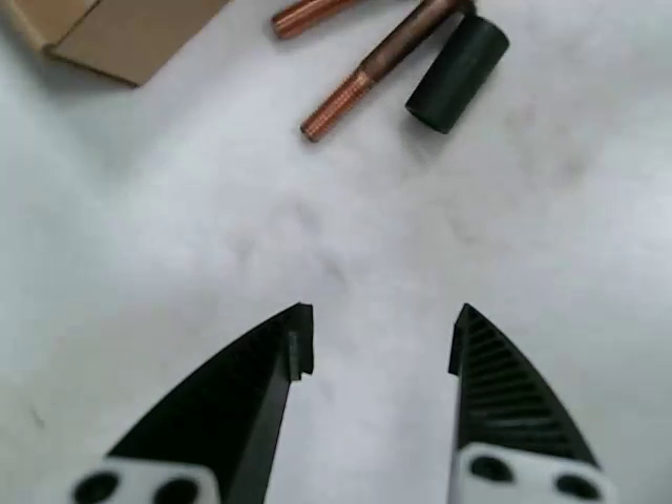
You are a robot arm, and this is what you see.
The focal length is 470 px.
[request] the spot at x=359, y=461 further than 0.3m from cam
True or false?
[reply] False.
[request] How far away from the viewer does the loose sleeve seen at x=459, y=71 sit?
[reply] 0.152m.
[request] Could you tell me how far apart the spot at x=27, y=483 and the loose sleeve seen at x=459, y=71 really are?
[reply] approx 0.252m
